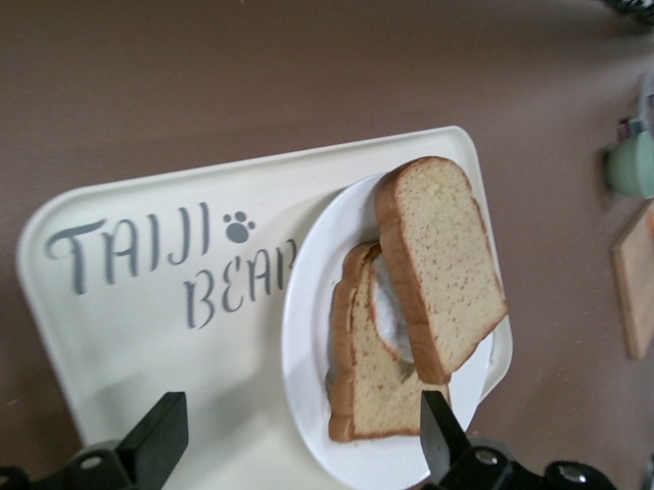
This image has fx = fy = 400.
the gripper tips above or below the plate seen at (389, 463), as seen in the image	Above.
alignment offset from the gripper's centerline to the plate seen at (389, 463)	Right by 5.3 cm; down by 10.1 cm.
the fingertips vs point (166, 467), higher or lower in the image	Higher.
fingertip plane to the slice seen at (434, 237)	10.7 cm.
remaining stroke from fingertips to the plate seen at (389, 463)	10.9 cm.
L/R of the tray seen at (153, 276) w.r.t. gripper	Left.
